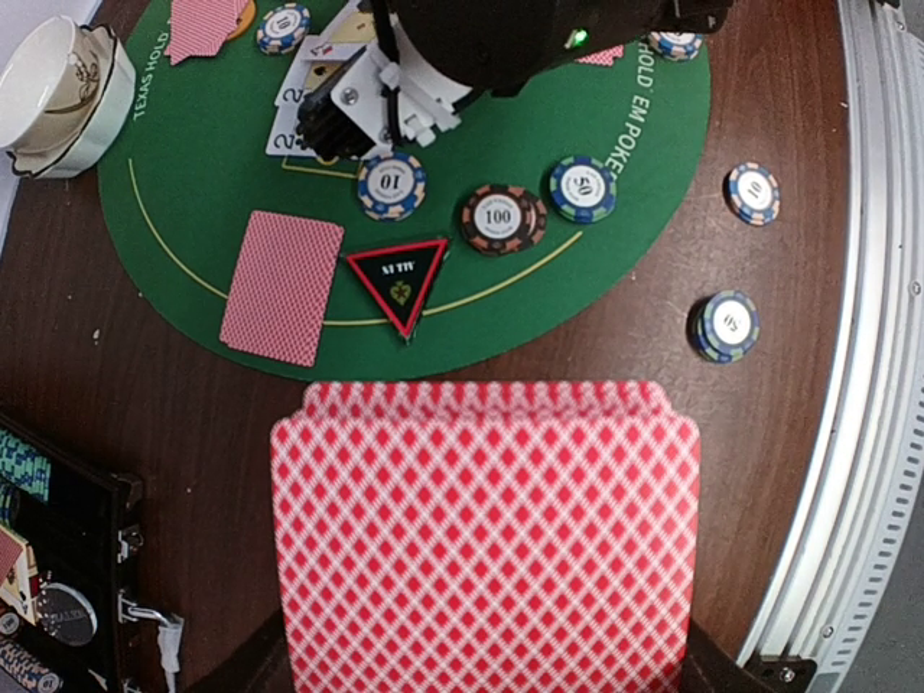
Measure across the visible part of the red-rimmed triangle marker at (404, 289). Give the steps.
Real span ≈ 5.2 cm
Endpoints: (396, 245), (412, 333)
Apparent span = √((412 − 396)² + (333 − 245)²) = 89 px
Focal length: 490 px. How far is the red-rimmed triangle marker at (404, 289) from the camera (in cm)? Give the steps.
Distance = focal length × real span / apparent span = 490 × 5.2 / 89 = 28.6 cm
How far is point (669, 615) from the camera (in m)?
0.062
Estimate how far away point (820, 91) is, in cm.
27.4
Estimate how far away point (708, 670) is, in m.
0.057
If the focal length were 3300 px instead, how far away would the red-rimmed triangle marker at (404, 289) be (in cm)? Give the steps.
Distance = focal length × real span / apparent span = 3300 × 5.2 / 89 = 192.8 cm
